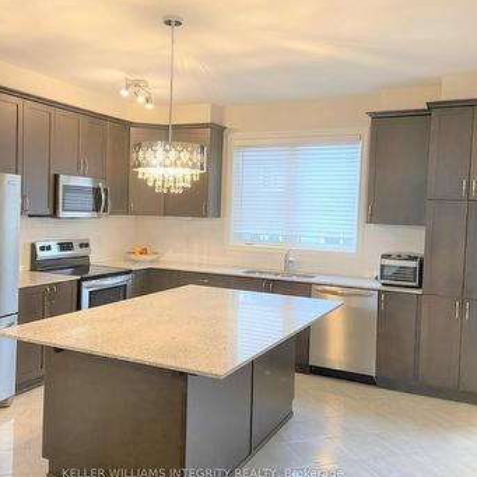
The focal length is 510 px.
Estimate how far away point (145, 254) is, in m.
5.785
